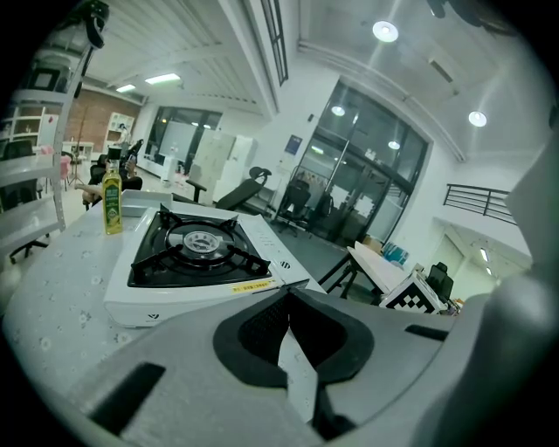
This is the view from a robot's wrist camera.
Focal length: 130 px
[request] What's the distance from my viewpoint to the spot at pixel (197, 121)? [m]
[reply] It's roughly 3.046 meters from the lens.
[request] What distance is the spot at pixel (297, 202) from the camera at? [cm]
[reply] 265.6 centimeters from the camera.
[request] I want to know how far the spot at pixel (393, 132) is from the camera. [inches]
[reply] Maybe 111.1 inches.
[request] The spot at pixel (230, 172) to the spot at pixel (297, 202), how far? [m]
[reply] I'd say 1.660 meters.
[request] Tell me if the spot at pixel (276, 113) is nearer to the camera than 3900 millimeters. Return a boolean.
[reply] True
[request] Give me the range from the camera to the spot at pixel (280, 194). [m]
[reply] Around 3.204 meters.
